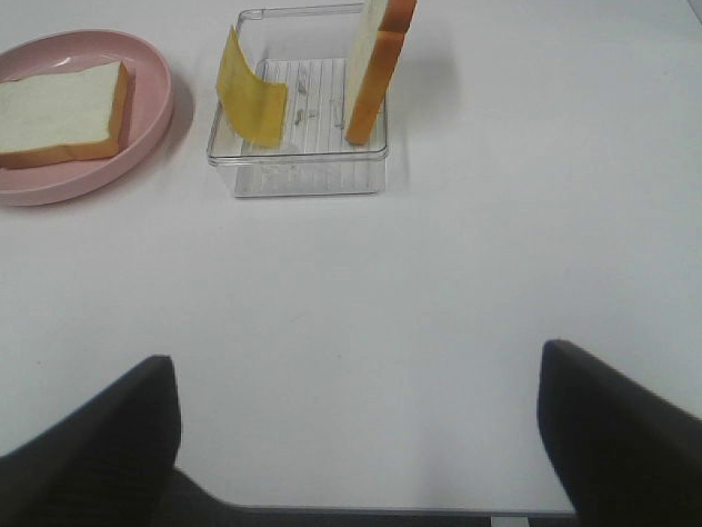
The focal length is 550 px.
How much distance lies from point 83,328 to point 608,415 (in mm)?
374

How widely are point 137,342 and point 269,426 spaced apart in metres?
0.112

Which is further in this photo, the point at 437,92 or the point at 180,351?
the point at 437,92

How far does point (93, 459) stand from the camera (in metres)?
0.085

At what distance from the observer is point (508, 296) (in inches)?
14.91

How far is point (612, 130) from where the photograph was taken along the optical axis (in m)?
0.456

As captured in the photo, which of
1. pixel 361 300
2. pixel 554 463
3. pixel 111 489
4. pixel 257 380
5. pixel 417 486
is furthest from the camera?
pixel 361 300

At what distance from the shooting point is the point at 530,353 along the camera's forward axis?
35.6cm

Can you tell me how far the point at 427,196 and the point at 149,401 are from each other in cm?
35.1

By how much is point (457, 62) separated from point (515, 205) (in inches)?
6.93

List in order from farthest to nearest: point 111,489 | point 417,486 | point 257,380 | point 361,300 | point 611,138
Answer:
point 611,138, point 361,300, point 257,380, point 417,486, point 111,489

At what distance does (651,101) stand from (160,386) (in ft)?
1.617

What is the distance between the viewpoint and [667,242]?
1.289ft

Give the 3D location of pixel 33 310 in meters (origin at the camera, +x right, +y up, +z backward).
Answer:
(-0.226, -0.033, -0.401)

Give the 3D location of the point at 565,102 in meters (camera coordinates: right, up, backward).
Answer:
(0.185, 0.139, -0.478)

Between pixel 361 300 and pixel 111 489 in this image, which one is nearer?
pixel 111 489

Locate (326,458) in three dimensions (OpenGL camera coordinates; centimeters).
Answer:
(-1.5, -11.4, -33.1)

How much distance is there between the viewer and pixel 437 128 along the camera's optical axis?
1.549 ft

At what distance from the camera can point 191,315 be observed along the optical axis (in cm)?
38.9

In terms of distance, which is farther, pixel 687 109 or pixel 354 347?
pixel 687 109

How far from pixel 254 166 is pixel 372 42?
12.4 cm

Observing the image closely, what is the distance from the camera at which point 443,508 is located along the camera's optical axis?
1.026ft

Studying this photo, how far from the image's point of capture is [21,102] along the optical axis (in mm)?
484
